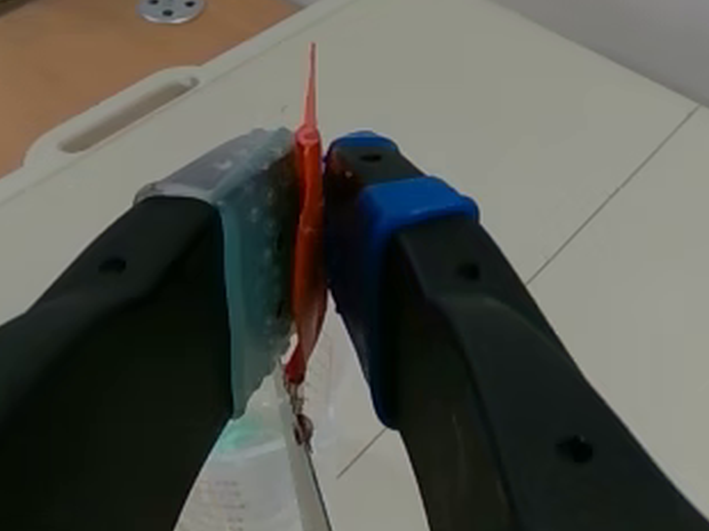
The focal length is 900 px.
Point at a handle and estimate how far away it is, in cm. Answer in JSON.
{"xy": [129, 106], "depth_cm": 58.9}
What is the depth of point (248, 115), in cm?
58.3
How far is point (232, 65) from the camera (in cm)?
61.8
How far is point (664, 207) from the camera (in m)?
0.548
